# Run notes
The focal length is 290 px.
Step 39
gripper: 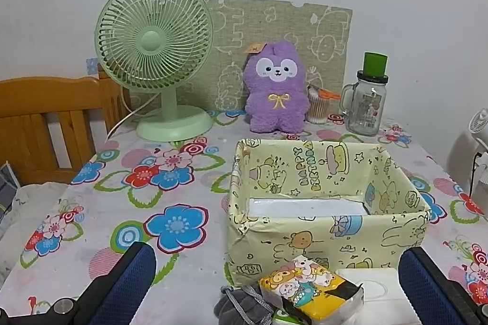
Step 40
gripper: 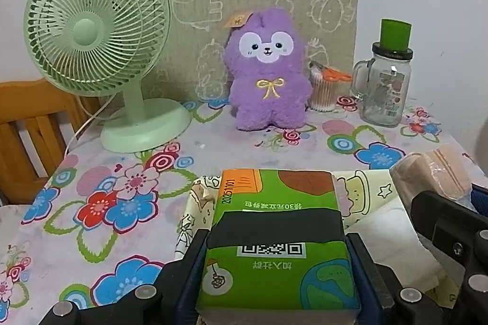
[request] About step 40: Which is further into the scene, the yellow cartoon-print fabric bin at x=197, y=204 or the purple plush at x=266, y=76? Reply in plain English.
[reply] the purple plush
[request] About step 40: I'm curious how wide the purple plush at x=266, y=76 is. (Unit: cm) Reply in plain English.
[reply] 13.3 cm, roughly.
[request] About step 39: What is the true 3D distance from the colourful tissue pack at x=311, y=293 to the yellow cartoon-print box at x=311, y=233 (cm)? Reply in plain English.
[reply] It comes to 5.4 cm.
